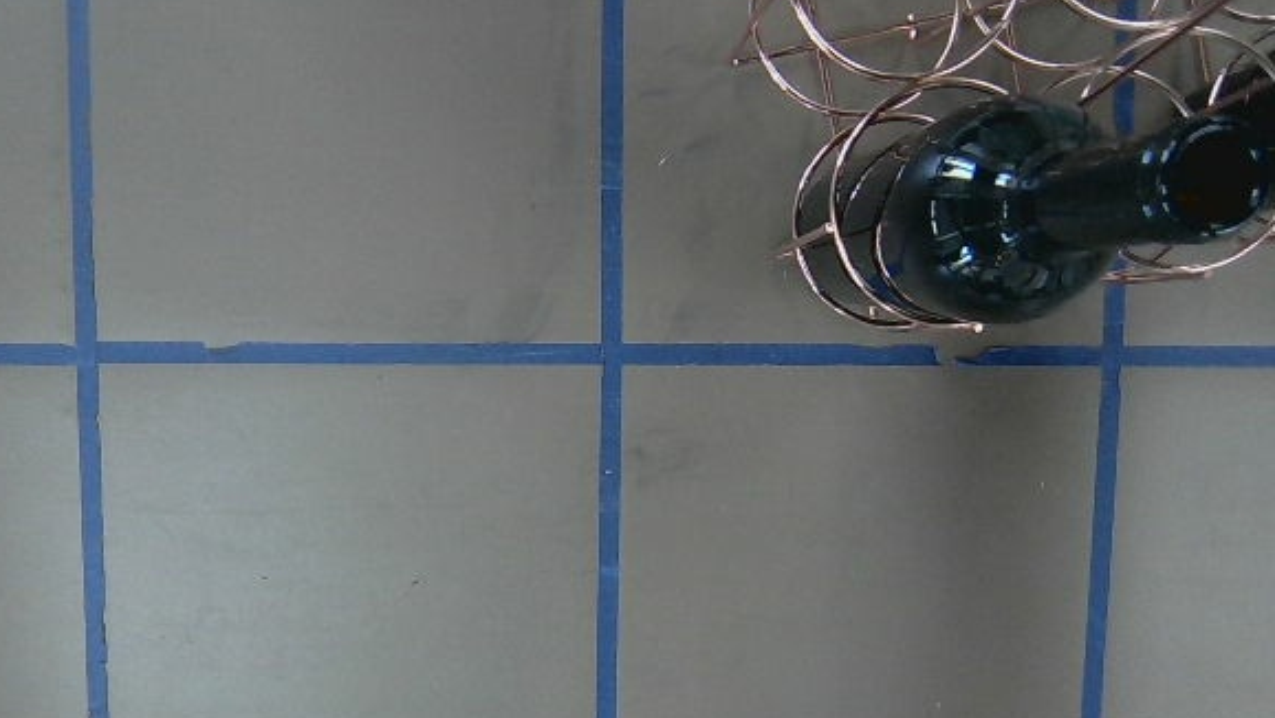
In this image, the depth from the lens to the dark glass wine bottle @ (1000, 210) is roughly 29.9 cm.
